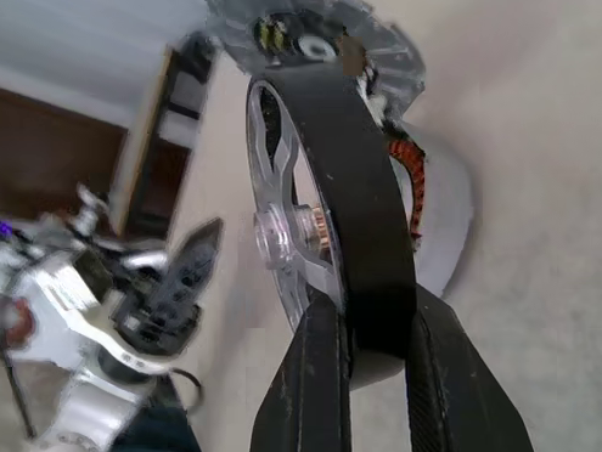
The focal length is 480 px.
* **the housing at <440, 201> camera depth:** 17.5 cm
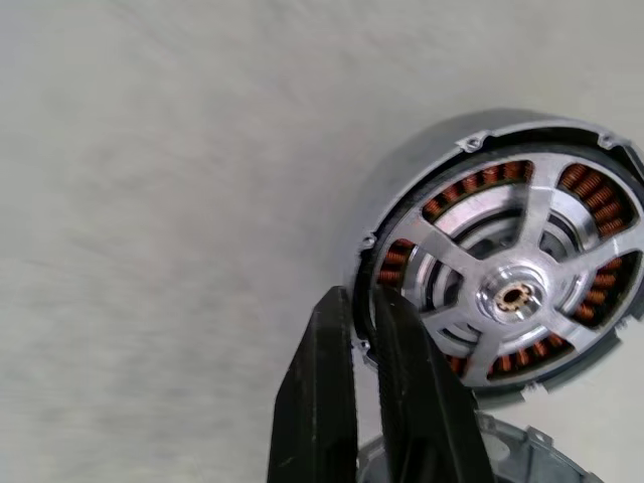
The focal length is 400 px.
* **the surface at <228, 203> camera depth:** 14.1 cm
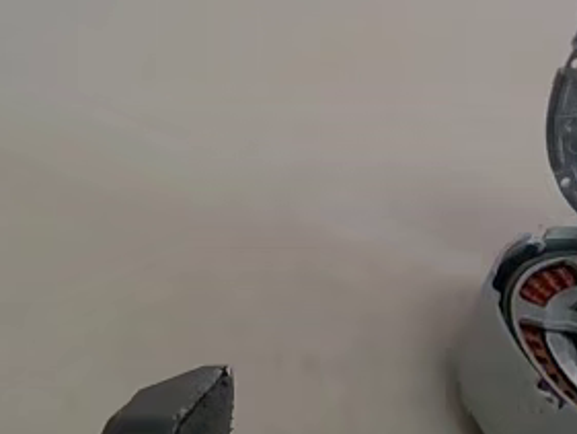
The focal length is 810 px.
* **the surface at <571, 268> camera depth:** 22.7 cm
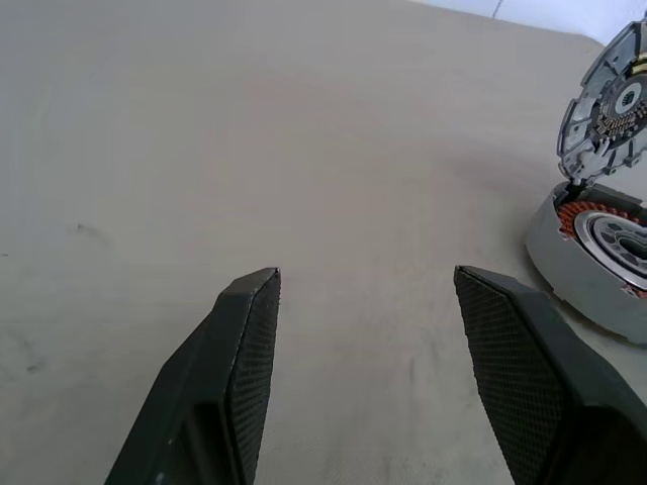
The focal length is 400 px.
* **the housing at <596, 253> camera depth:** 18.2 cm
